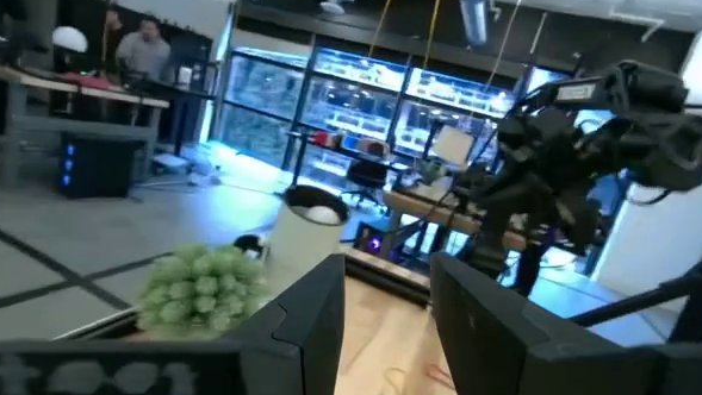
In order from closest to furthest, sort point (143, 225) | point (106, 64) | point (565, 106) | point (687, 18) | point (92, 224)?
1. point (565, 106)
2. point (92, 224)
3. point (143, 225)
4. point (106, 64)
5. point (687, 18)

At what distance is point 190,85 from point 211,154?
1214 millimetres

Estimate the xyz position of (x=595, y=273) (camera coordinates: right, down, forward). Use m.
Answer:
(2.479, 0.768, 3.841)

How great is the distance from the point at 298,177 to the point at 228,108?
1.488 metres

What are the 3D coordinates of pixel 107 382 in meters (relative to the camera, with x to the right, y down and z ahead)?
(-0.023, 0.017, 0.035)

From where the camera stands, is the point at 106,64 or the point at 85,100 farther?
the point at 106,64

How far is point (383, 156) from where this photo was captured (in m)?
4.637

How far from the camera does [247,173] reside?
5.261 m

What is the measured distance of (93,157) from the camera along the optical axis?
9.825 feet

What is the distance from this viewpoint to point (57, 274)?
1.966 m

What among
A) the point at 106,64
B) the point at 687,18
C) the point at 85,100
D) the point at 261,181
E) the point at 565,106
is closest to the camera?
the point at 565,106

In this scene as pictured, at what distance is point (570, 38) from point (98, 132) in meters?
4.773

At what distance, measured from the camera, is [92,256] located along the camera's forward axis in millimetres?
2227

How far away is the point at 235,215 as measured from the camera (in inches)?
144.74

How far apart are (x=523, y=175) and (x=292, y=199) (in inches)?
12.78

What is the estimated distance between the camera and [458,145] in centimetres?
305.3

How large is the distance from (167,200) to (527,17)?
431.5 cm

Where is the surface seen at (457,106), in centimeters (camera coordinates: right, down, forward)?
(128.0, -110.0, 465.8)

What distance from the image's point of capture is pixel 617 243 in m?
3.606

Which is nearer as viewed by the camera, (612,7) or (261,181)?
(612,7)

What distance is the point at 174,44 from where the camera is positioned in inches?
168.61

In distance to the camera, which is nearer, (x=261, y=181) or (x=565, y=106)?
(x=565, y=106)

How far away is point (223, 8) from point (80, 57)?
2384 mm
